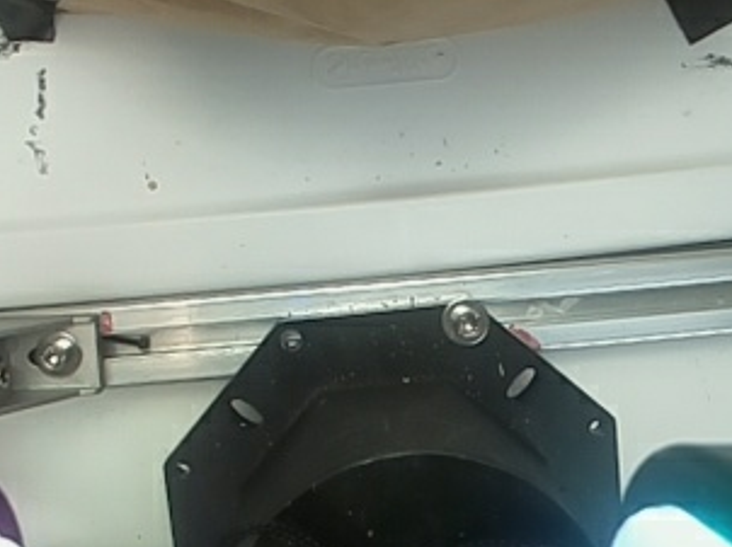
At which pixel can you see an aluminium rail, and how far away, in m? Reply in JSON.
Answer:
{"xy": [570, 303], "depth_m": 0.289}

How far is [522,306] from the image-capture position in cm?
28.7

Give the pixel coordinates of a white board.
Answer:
[352,156]

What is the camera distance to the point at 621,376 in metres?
0.294

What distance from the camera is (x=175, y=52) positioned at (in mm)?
269

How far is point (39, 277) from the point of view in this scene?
0.271m
